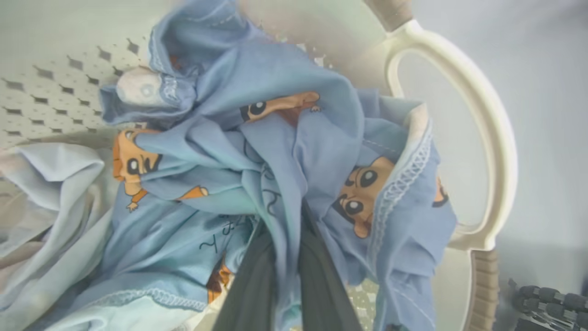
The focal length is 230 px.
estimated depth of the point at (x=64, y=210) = 0.129 metres
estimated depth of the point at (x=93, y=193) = 0.148 metres
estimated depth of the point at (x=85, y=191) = 0.144 metres
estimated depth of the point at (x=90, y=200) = 0.148 metres
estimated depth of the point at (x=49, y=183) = 0.129 metres
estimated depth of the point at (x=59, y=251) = 0.129 metres
